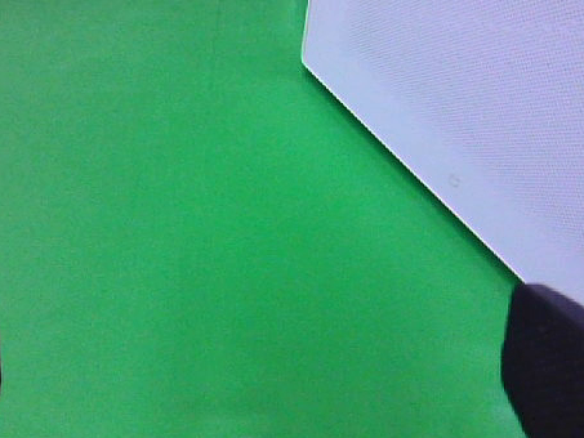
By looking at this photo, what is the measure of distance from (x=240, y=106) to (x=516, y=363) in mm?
412

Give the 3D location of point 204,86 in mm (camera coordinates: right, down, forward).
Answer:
(-73, -110, 520)

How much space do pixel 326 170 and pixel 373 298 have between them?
10.8 centimetres

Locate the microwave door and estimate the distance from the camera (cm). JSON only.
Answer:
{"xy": [515, 80], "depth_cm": 34.8}

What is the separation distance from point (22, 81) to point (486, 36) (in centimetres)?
36.7

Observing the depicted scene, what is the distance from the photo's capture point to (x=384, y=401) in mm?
372

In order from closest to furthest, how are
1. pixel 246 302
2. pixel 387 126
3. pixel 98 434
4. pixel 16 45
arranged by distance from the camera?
pixel 98 434
pixel 246 302
pixel 387 126
pixel 16 45

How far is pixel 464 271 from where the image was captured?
428 millimetres

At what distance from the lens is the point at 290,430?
35.7cm

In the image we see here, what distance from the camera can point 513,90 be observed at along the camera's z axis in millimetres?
351

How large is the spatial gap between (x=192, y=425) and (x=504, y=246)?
8.67 inches

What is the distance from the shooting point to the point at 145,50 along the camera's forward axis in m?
0.54

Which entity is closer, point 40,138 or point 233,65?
point 40,138

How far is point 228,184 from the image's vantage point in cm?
45.9

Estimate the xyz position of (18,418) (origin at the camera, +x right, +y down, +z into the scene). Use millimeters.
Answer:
(-149, 108, 350)

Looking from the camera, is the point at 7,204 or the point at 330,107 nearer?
the point at 7,204

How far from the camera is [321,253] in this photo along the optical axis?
429 millimetres

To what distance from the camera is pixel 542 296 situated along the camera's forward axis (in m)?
0.12
